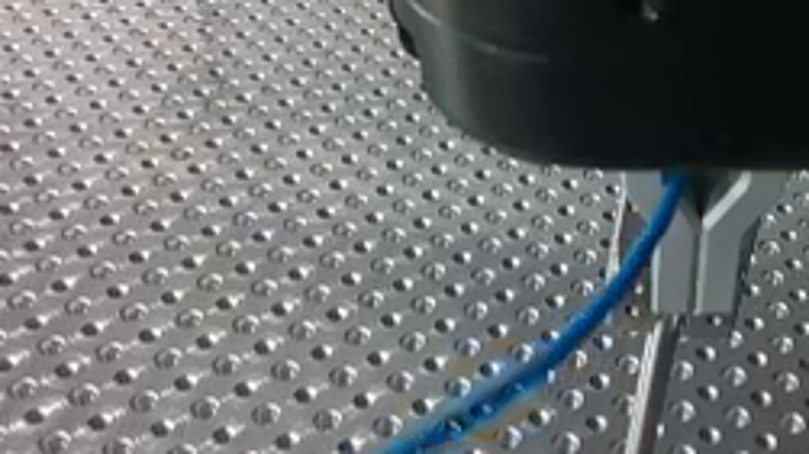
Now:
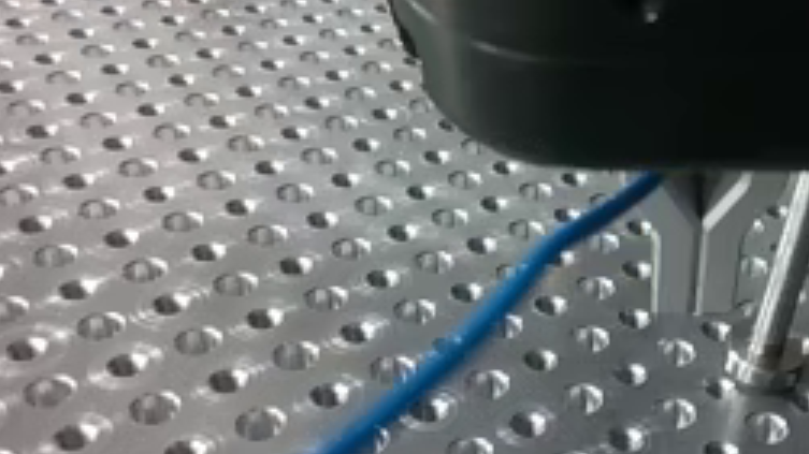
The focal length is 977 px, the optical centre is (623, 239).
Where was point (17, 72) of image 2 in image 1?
[40, 305]
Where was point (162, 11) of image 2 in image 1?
[151, 215]
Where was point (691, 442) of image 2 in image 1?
out of view
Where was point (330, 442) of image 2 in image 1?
out of view
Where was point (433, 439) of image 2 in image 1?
out of view
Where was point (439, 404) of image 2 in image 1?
out of view
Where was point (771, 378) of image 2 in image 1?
out of view
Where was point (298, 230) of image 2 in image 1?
out of view
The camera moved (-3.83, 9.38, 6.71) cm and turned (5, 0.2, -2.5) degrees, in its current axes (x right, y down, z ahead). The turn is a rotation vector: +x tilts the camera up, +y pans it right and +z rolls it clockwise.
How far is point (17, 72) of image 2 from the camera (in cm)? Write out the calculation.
In image 1: (40, 305)
Lens distortion: small
Without the rotation = (40, 305) rotated by (-5, -0.2, 2.5) degrees = (26, 366)
Shift in y = 366 - 72 = 294 px
Pixels from centre = 366 - 239 = 127 px
Depth = (focal length * move down - pixels from centre * move ahead) / shift = (977 * 9.38 - 127 * 6.71) / 294 = (9164.26 - 852.17) / 294 = 8312.09 / 294 = 28.3 cm
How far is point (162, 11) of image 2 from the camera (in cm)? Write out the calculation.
In image 1: (151, 215)
Lens distortion: small
Without the rotation = (151, 215) rotated by (-5, -0.2, 2.5) degrees = (146, 280)
Shift in y = 280 - 11 = 269 px
Pixels from centre = 280 - 239 = 41 px
Depth = (focal length * move down - pixels from centre * move ahead) / shift = (977 * 9.38 - 41 * 6.71) / 269 = (9164.26 - 275.11) / 269 = 8889.15 / 269 = 33.0 cm
